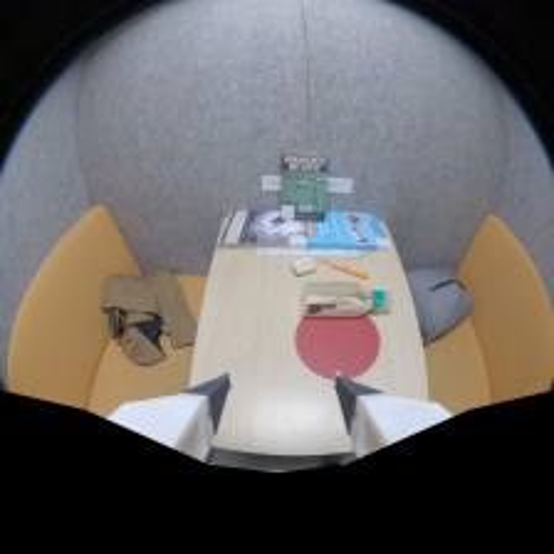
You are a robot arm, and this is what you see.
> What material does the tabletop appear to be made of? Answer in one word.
Wood
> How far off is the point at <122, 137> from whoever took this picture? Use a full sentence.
The estimated depth of the point at <122, 137> from the camera is 18.5 in.
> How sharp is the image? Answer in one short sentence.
The image is a bit soft and low in detail.
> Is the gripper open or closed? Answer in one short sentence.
The gripper is open.
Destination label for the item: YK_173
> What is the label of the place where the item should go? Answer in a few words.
YK_173
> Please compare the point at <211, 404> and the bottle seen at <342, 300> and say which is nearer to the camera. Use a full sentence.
Looking at the point at <211, 404> and the bottle seen at <342, 300>, the camera sits closer to the point at <211, 404>.
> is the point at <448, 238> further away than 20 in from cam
Yes
